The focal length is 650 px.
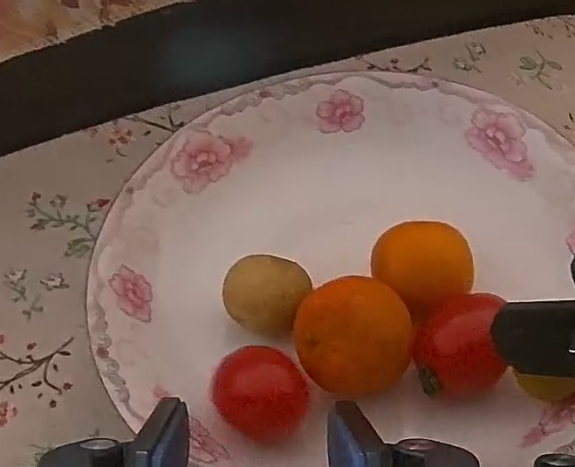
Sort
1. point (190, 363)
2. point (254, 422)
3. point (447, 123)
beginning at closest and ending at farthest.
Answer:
point (254, 422)
point (190, 363)
point (447, 123)

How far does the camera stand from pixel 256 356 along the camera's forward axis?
0.184m

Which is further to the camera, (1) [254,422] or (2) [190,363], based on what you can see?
(2) [190,363]

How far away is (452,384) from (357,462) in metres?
0.081

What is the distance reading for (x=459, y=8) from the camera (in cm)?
32.3

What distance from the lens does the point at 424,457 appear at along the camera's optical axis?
0.348ft

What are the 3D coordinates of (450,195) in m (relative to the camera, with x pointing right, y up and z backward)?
(0.064, 0.015, -0.250)

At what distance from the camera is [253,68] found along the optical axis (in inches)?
12.27

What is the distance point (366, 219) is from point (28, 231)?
14.5 centimetres

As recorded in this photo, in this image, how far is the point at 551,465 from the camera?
96 mm

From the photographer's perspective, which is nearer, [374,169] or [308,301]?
[308,301]

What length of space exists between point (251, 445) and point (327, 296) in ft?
0.163

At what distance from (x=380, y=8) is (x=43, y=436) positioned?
247 millimetres

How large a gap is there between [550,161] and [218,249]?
5.10 inches

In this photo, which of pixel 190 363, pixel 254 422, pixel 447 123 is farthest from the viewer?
pixel 447 123

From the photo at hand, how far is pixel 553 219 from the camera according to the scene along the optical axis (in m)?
0.228

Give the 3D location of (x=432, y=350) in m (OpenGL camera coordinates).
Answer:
(0.043, -0.034, -0.187)

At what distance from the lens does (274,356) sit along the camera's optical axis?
18.3 cm

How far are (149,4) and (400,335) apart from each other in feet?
0.597

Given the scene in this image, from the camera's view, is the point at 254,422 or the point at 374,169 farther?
the point at 374,169

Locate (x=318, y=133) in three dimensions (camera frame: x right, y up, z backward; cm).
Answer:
(1.3, 4.1, -26.7)

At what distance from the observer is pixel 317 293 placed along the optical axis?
0.194 metres

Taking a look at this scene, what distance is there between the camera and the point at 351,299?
18.9 cm
